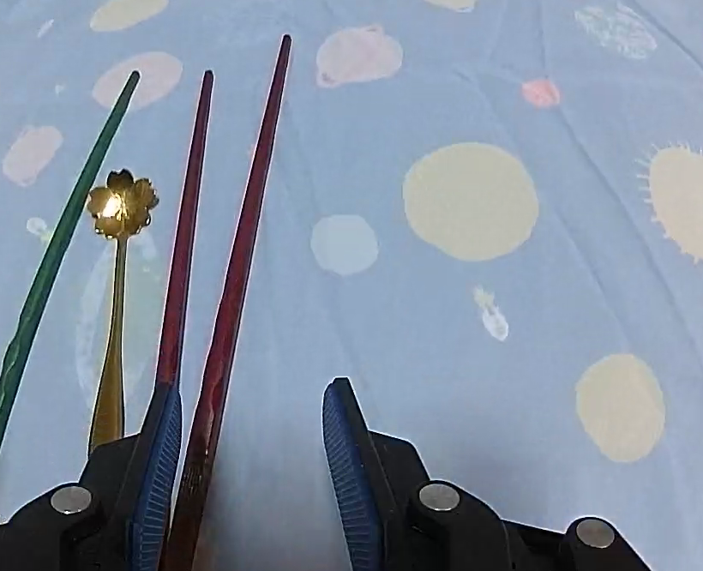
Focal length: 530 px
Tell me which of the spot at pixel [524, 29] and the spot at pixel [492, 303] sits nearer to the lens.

spot at pixel [492, 303]

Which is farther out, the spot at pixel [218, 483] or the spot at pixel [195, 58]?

spot at pixel [195, 58]

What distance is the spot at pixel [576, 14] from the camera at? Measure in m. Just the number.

0.254

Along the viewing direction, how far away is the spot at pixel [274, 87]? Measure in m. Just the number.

0.225

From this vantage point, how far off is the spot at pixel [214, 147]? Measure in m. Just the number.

0.208

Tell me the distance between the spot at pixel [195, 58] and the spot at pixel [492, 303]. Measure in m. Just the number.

0.185

